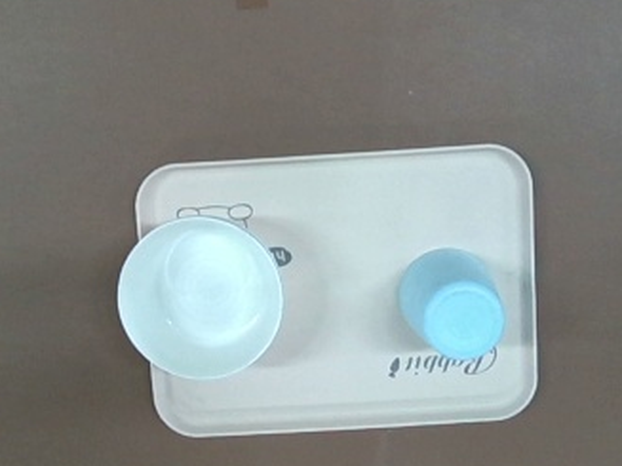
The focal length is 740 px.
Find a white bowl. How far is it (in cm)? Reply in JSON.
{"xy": [198, 290], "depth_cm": 57.2}
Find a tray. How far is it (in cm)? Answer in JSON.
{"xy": [343, 219], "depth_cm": 57.9}
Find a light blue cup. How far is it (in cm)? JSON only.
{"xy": [451, 309], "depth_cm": 49.9}
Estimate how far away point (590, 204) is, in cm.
57.5
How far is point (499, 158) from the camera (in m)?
0.57
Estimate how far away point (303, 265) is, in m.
0.58
